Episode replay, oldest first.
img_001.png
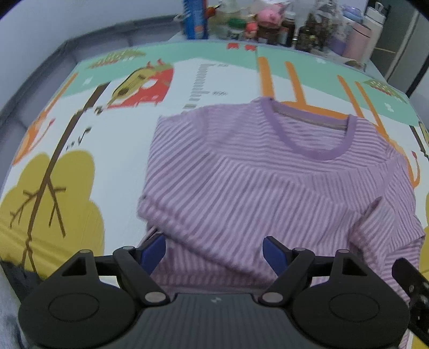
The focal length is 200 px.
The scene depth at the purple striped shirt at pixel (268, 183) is 23.6 centimeters.
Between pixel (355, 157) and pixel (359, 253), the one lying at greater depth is pixel (355, 157).
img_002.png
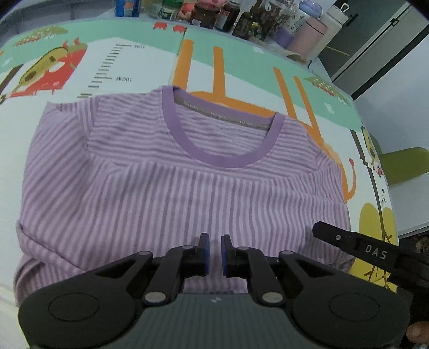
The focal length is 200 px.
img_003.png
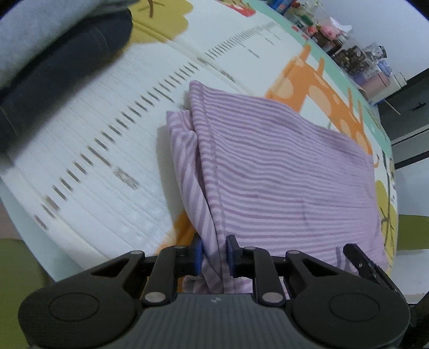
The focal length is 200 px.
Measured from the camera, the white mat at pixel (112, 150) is 17.7 centimeters away.
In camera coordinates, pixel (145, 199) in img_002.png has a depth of 18.6 centimeters.
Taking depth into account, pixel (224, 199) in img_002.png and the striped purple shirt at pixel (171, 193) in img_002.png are 5.6 centimeters apart.
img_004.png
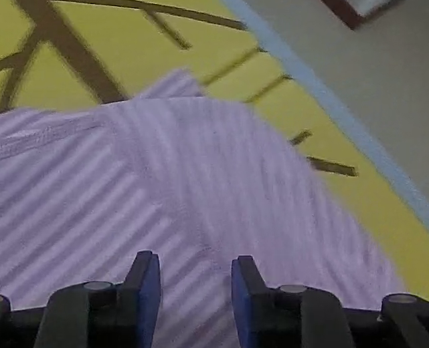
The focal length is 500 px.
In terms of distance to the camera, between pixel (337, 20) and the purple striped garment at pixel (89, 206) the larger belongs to pixel (337, 20).
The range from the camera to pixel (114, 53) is 26.8 centimeters.
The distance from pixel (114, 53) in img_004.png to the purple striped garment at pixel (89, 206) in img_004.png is 11.0 centimeters.
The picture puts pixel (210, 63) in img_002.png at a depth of 32.9 centimeters.
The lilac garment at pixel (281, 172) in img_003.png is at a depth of 22.0 centimeters.
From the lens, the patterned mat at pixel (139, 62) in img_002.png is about 28.1 centimeters away.
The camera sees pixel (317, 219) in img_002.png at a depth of 24.3 centimeters.
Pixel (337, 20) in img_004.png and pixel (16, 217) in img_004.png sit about 144.3 centimeters from each other.
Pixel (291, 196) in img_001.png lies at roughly 22.7 centimeters from the camera.
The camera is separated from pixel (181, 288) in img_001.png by 19.3 centimeters.
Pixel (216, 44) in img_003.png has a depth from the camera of 28.0 centimeters.
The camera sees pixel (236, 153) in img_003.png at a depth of 20.2 centimeters.
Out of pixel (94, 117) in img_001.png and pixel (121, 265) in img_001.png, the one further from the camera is pixel (94, 117) in img_001.png.
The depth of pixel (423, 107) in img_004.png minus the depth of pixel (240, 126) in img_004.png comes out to 117.5 centimeters.
